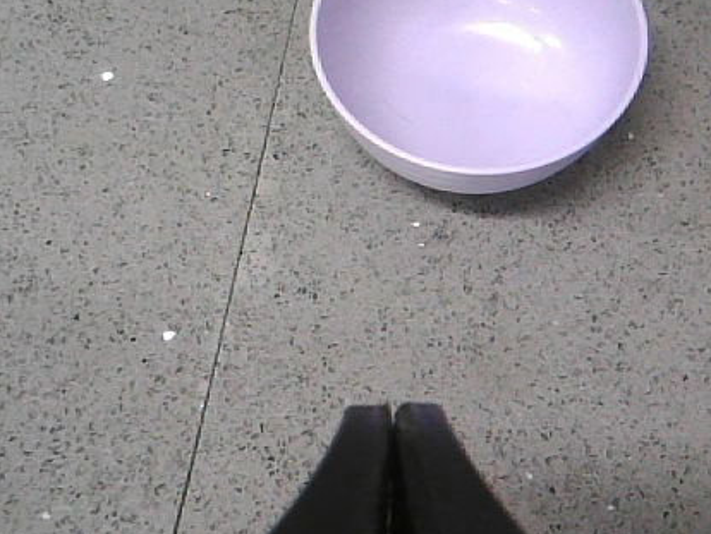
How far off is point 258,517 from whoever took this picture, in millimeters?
319 millimeters.

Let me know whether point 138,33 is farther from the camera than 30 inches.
No.

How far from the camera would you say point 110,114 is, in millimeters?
393 millimeters.

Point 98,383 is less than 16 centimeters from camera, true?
No.

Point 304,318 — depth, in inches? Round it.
14 inches.

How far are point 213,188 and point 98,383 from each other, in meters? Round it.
0.09 meters.

